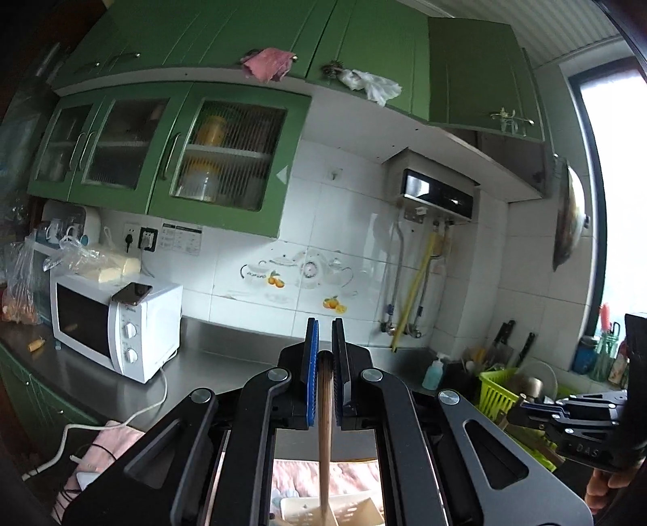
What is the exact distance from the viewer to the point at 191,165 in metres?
0.63

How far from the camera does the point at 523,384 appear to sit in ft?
1.76

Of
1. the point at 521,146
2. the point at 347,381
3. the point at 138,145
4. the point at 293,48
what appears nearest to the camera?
the point at 347,381

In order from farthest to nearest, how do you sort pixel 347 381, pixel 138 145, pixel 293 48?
1. pixel 138 145
2. pixel 293 48
3. pixel 347 381

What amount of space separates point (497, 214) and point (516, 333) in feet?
1.79

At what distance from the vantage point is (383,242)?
100.1 centimetres

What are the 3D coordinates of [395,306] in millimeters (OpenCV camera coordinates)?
(295, 191, 1022)

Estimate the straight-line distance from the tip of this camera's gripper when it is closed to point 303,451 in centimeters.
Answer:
52.4

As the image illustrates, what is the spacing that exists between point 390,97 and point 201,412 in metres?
0.67

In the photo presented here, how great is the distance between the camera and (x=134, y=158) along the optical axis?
0.51 meters

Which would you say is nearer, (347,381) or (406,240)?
(347,381)

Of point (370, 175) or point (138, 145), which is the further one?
point (370, 175)

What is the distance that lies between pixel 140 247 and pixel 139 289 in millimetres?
348

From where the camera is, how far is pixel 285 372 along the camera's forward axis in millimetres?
79

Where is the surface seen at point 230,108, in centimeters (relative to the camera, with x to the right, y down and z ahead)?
(-27.5, -44.0, 57.8)

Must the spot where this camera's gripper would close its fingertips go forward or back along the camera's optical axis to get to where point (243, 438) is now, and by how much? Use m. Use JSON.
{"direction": "back", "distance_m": 0.082}

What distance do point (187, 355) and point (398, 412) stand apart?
0.94 meters

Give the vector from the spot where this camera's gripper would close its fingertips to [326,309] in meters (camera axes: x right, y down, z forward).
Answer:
(0.000, 0.152, 0.840)

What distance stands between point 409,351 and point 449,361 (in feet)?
0.64

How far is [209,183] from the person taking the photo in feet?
2.21

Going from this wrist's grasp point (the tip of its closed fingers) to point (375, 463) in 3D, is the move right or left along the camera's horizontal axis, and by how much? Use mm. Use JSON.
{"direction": "right", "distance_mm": 112}

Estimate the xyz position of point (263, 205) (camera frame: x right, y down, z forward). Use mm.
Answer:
(-153, -137, 585)

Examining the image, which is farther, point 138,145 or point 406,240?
point 406,240

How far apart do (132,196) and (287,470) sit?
0.76m

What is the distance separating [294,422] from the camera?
0.06 m

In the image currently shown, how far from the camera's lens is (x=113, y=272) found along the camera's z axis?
559mm

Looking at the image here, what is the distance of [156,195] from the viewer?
52.1 cm
